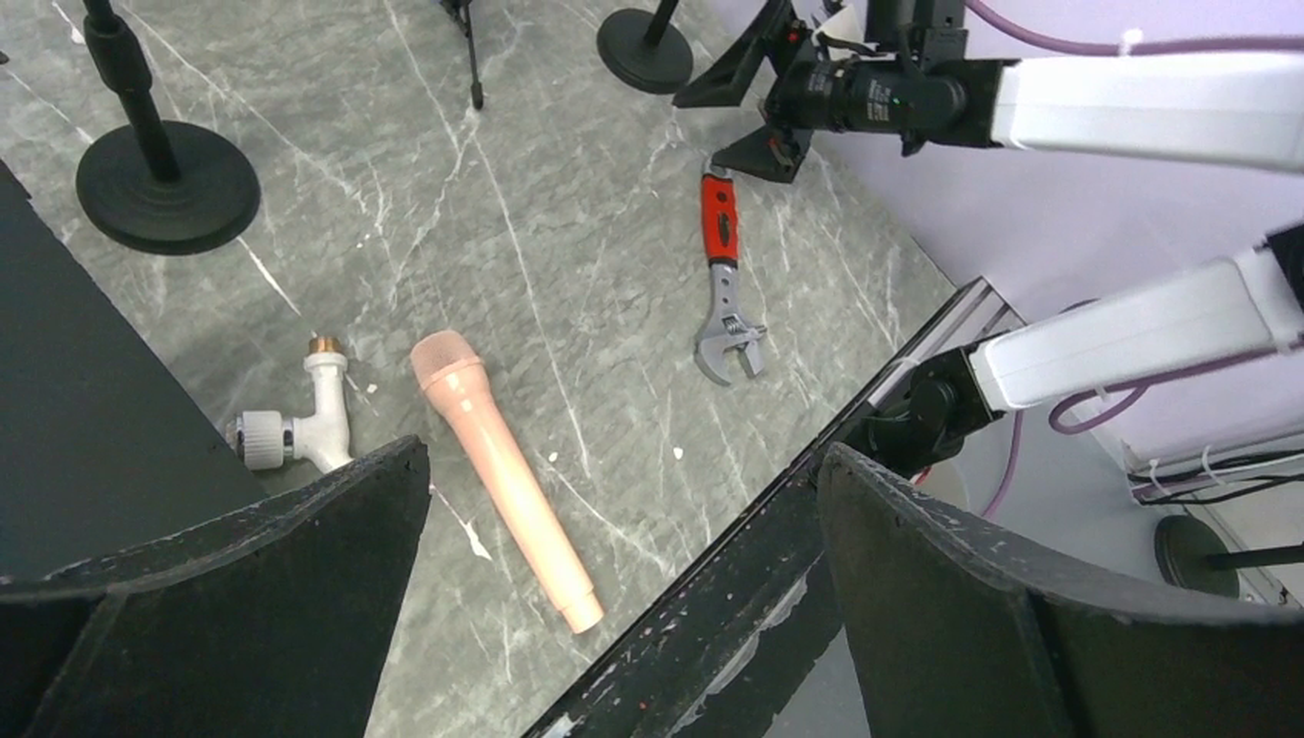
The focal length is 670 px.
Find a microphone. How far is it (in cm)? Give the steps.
Location: (446, 362)
Edges: (428, 337), (599, 618)
Span in pixels = √((599 − 428)² + (618 − 337)²) = 329 px
Real span ≈ 23.1 cm
Depth = focal length × real span ÷ span in pixels = 670 × 23.1 ÷ 329 = 47.0 cm
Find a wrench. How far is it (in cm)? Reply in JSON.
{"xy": [726, 334], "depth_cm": 60.6}
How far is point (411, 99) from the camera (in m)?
0.59
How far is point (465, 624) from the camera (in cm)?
44.8
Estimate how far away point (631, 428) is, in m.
0.55
